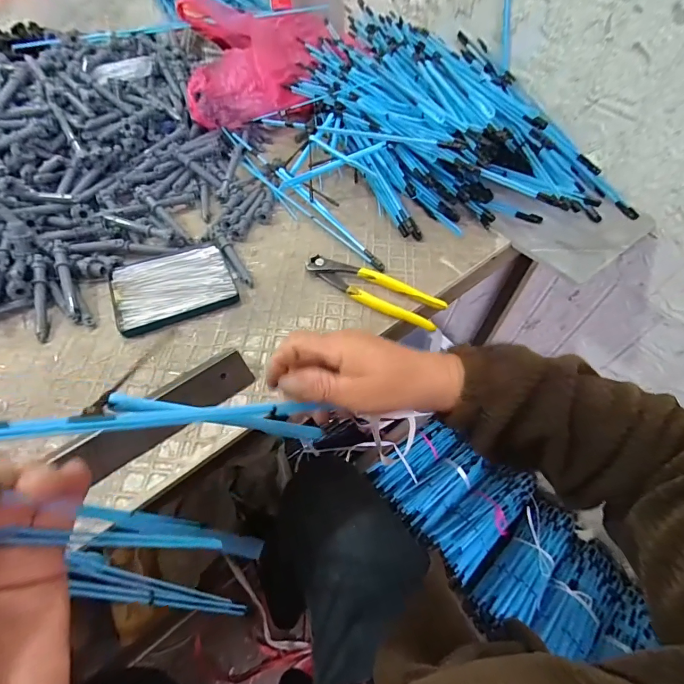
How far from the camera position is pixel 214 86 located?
1.945 feet

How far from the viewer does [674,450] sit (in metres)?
0.255

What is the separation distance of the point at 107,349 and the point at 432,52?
1.960 ft

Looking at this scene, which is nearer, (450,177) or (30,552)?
(30,552)

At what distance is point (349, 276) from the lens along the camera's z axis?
46.8cm

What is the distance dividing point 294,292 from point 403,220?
0.171 m

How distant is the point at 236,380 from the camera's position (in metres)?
0.377

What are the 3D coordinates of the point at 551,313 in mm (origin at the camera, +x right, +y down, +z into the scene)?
(410, -56, 773)

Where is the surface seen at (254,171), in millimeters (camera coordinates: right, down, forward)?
(-124, -242, 557)

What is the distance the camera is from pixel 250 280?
17.96 inches

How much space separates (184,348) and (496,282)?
2.251ft

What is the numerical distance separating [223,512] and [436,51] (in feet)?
3.059

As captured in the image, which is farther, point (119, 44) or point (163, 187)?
point (119, 44)

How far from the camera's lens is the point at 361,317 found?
43.6 centimetres

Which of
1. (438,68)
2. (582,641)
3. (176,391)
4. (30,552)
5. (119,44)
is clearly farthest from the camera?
(582,641)

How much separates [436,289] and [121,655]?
102.4 centimetres

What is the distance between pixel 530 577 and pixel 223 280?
939 mm

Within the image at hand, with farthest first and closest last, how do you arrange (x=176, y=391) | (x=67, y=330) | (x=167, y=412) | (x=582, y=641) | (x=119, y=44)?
(x=582, y=641)
(x=119, y=44)
(x=67, y=330)
(x=176, y=391)
(x=167, y=412)

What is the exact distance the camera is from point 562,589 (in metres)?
0.905

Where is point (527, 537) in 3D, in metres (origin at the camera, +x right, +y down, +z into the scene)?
(0.456, 0.480, 0.966)

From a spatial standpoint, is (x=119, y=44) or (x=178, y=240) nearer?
(x=178, y=240)

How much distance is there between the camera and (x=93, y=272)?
443mm

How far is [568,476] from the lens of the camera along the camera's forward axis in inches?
11.11
